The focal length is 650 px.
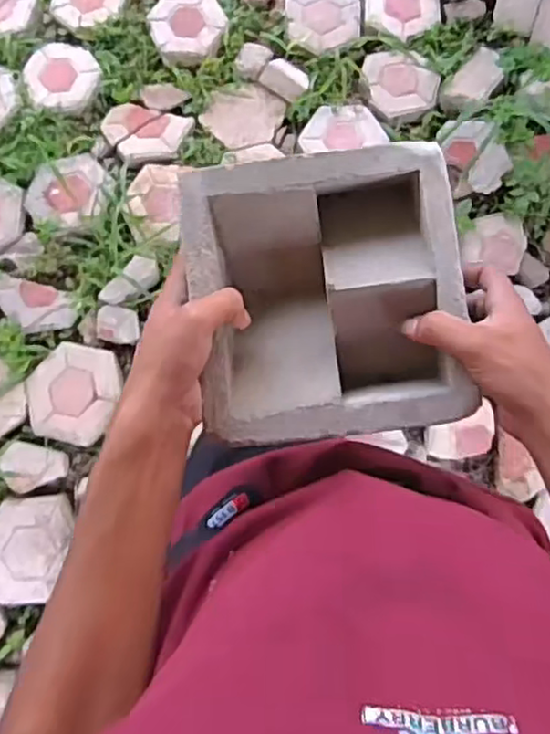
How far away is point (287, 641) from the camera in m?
0.301

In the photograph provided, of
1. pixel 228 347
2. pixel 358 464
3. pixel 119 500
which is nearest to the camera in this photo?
pixel 119 500

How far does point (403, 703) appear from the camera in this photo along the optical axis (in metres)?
0.256

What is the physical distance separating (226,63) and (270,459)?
4.230 feet

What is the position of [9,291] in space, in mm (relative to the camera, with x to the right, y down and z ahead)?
(-604, -186, 1511)

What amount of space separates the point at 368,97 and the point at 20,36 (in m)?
0.923

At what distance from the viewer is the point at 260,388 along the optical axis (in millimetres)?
490

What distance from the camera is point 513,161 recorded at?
1407mm

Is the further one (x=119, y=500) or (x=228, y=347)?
(x=228, y=347)

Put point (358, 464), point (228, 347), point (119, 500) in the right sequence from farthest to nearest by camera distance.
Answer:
point (358, 464), point (228, 347), point (119, 500)

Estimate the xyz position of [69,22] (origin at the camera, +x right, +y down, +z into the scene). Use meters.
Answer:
(-0.541, -0.899, 1.559)

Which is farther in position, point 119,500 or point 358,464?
point 358,464

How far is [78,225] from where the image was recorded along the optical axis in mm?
1517

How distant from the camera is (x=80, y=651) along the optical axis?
0.434 meters

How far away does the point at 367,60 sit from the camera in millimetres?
1532

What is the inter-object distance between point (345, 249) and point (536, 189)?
1123 mm

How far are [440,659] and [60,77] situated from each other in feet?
5.409

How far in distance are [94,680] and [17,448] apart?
1.144m

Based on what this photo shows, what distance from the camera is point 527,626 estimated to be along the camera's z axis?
297 millimetres

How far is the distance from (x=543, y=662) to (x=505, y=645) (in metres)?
0.015

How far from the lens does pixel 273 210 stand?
481 mm

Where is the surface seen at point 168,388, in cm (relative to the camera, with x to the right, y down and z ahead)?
(-6.9, 0.8, 44.7)
